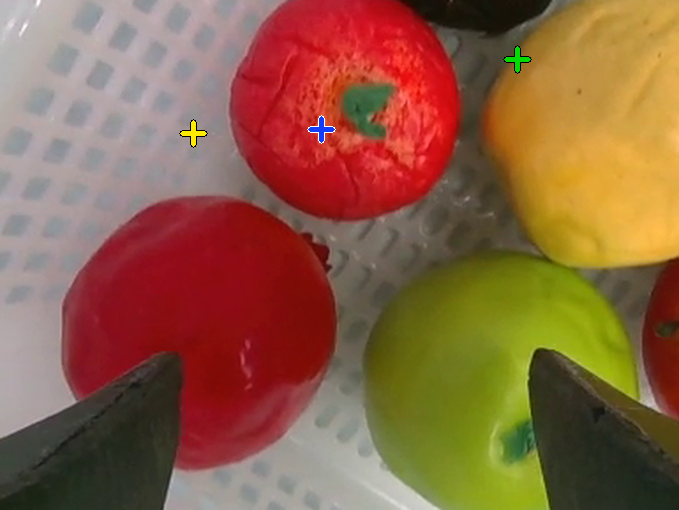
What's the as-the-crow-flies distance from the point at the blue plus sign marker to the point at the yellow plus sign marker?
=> 5.6 centimetres
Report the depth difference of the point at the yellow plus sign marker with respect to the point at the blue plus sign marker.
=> 3.9 centimetres
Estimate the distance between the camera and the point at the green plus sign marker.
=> 18.5 centimetres
